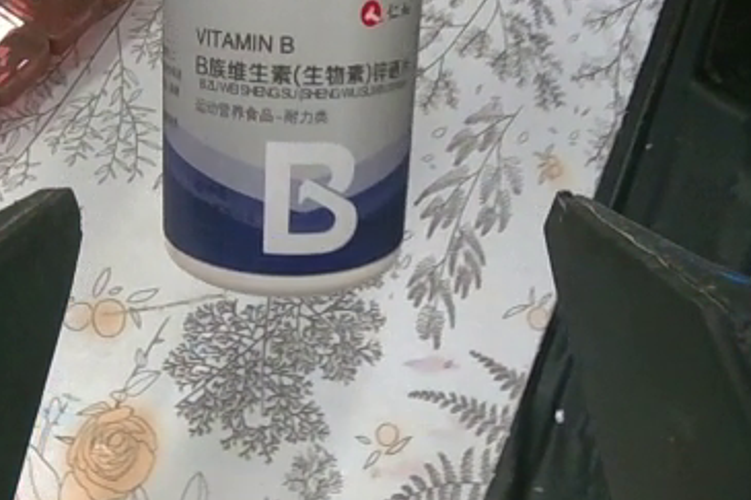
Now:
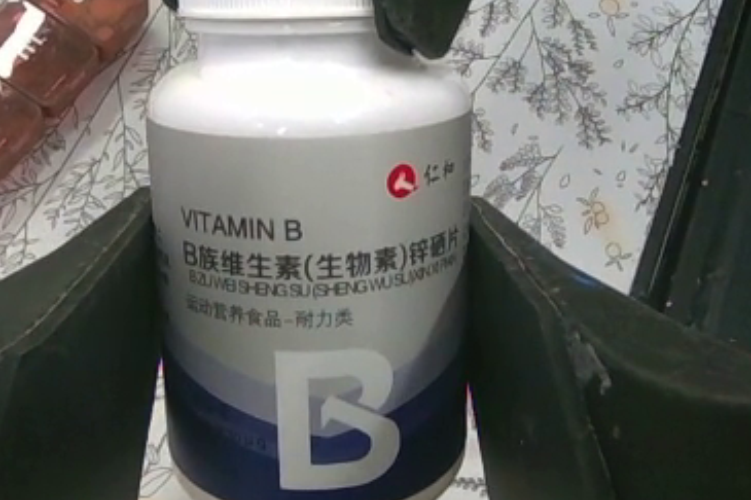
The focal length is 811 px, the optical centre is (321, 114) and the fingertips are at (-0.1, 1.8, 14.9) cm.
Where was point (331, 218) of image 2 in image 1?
[316, 37]
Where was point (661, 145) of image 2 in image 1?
[610, 110]
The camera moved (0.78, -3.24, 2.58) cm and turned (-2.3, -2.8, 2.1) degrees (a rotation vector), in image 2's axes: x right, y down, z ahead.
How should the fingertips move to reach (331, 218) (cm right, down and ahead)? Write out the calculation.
Match in image 1: (316, 37)
Lens distortion: small
With the camera's turn undone = (316, 37) rotated by (2.3, 2.8, -2.1) degrees = (352, 3)
Shift in y = 3 − 218 = -215 px
Pixels from centre = 3 − 114 = -111 px
Depth = (focal length × move down − pixels from centre × move ahead) ÷ shift = (811 × (-3.24) − (-111) × 2.58) ÷ (-215) = (-2627.64 − (-286.38)) ÷ (-215) = -2341.26 ÷ (-215) = 10.9 cm
Right of the camera = (x − centre x) × depth ÷ focal length = (331 − 321) × 10.9 ÷ 811 = 0.1 cm
Down from the camera = (y − centre y) × depth ÷ focal length = (218 − 114) × 10.9 ÷ 811 = 1.4 cm
From the fingertips = (right, down, depth) − fingertips = (0.1, 1.4, 10.9) − (-0.1, 1.8, 14.9) = (0.2, -0.4, -4.0) cm
Between the fingers? no
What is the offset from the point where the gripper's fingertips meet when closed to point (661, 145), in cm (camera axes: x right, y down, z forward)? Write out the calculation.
Match in image 1: (610, 110)
Lens distortion: small
With the camera's turn undone = (610, 110) rotated by (2.3, 2.8, -2.1) degrees = (655, 65)
Shift in y = 65 − 145 = -80 px
Pixels from centre = 65 − 114 = -49 px
Depth = (focal length × move down − pixels from centre × move ahead) ÷ shift = (811 × (-3.24) − (-49) × 2.58) ÷ (-80) = (-2627.64 − (-126.42)) ÷ (-80) = -2501.22 ÷ (-80) = 31.3 cm
Right of the camera = (x − centre x) × depth ÷ focal length = (661 − 321) × 31.3 ÷ 811 = 13.1 cm
Down from the camera = (y − centre y) × depth ÷ focal length = (145 − 114) × 31.3 ÷ 811 = 1.2 cm
From the fingertips = (right, down, depth) − fingertips = (13.1, 1.2, 31.3) − (-0.1, 1.8, 14.9) = (13.2, -0.6, 16.4) cm
Between the fingers? no
